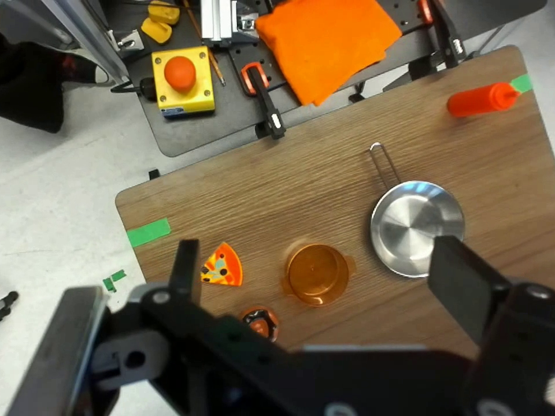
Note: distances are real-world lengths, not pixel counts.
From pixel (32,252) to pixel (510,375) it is 1386 millimeters.
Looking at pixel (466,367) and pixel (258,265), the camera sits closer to pixel (466,367).
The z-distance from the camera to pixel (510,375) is 81 millimeters.
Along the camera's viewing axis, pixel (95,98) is 1212 millimeters out.
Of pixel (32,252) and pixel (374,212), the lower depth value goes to pixel (374,212).
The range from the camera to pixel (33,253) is 1221 millimeters.
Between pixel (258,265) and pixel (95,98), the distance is 886 millimeters.
